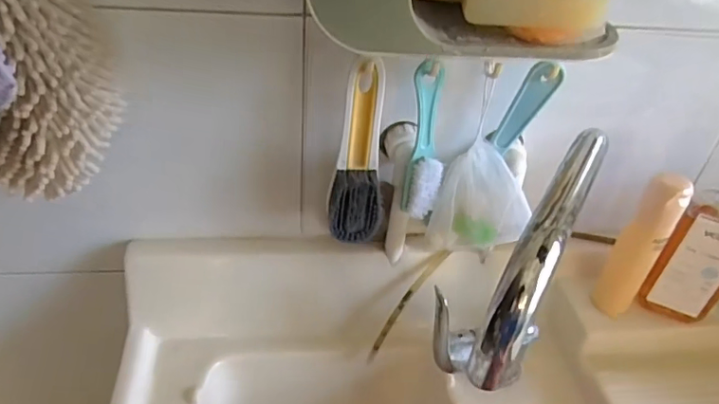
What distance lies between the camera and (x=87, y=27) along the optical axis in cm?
41.6

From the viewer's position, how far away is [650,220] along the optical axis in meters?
0.524

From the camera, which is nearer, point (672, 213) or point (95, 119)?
point (95, 119)

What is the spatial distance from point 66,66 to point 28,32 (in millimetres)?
33

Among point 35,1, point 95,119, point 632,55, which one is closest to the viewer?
point 35,1

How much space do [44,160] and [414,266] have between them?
37.3 cm

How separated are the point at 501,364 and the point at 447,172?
250 millimetres

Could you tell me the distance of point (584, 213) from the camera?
668mm

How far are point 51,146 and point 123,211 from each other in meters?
0.187

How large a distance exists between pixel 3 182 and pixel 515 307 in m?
0.430

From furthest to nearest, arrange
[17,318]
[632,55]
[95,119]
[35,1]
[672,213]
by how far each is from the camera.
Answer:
[17,318]
[632,55]
[672,213]
[95,119]
[35,1]

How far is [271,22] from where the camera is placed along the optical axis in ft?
1.521

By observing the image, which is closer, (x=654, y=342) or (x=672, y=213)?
(x=672, y=213)

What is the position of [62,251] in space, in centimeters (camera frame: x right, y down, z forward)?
(-32.5, 5.4, 59.2)

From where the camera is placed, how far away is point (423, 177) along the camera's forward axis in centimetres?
50.3

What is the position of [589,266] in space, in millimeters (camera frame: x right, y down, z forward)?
(276, 78, 649)

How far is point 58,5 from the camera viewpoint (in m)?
0.391

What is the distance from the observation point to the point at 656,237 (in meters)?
0.531

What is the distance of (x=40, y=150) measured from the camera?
436 millimetres

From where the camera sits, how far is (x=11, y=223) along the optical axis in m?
0.568

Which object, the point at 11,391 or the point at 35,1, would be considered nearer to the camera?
the point at 35,1

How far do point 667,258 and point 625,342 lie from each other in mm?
147

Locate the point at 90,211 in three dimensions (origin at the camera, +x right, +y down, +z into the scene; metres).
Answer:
(-0.298, 0.011, 0.601)
